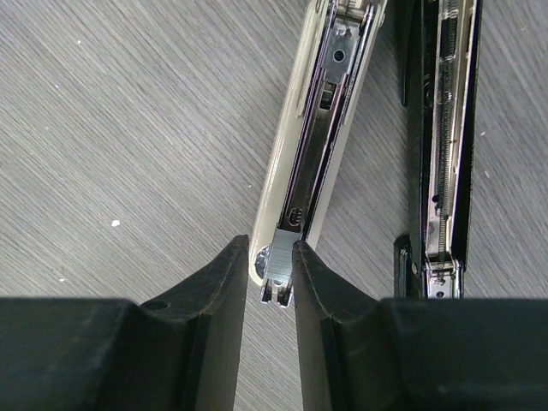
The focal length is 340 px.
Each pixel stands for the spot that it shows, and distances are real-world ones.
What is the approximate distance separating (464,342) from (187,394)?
49 mm

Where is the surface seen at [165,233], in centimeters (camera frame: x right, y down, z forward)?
(-6.4, 1.7, 19.6)

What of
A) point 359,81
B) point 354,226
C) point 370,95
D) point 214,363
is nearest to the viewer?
point 214,363

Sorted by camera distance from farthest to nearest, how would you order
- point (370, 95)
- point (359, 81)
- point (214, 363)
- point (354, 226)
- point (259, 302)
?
1. point (259, 302)
2. point (354, 226)
3. point (370, 95)
4. point (359, 81)
5. point (214, 363)

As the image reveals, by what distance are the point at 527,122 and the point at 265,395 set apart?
238mm

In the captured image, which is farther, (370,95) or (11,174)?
(11,174)

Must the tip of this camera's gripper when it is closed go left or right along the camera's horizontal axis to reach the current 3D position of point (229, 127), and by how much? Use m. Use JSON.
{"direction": "left", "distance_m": 0.021}

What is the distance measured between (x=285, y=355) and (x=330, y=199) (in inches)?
4.73

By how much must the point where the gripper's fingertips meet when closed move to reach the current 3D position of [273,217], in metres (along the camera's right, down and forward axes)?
(0.002, -0.012, 0.014)

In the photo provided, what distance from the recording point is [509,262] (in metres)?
0.190

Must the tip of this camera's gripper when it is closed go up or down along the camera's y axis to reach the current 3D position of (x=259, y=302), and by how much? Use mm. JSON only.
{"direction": "down", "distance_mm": 44}

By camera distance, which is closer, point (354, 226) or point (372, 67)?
point (372, 67)

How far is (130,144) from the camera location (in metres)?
0.176

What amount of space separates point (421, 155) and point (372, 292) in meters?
0.096

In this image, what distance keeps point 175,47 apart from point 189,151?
0.163ft

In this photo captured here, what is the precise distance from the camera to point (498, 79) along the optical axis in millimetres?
152

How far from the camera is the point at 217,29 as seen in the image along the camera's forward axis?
0.497 ft

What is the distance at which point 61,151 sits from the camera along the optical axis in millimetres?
180

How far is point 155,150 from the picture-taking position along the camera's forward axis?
176 mm

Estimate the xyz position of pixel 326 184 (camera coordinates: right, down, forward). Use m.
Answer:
(0.025, -0.010, 0.164)

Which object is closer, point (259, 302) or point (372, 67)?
point (372, 67)

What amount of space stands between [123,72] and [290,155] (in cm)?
9.1

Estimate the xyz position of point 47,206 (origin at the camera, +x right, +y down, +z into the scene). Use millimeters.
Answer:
(-133, 1, 194)

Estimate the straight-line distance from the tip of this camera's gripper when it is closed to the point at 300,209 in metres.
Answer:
0.024

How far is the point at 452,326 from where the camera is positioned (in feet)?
0.106

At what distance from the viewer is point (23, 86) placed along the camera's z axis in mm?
167

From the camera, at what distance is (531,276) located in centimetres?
19.2
